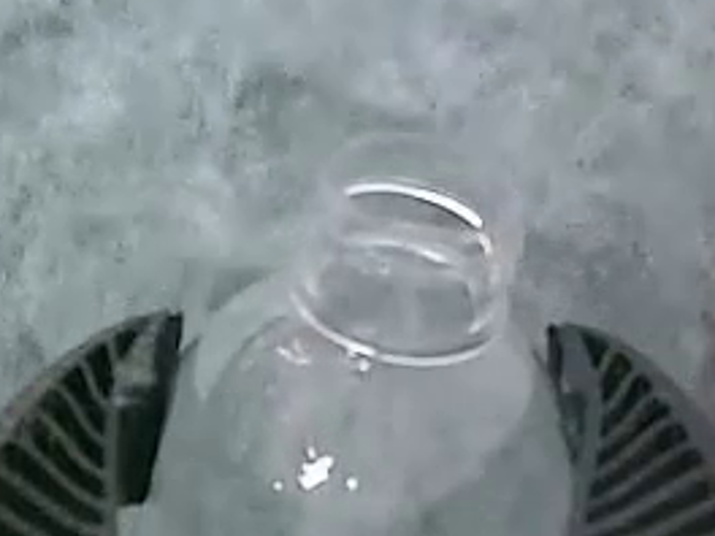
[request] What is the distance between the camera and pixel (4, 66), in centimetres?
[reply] 22.8 centimetres
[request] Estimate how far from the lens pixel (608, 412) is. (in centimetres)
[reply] 11.7 centimetres
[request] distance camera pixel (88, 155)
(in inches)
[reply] 8.9 inches
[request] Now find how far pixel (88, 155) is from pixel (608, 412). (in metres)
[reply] 0.135 metres
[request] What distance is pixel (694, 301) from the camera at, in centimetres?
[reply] 23.4 centimetres
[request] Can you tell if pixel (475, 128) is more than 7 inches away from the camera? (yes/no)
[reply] Yes
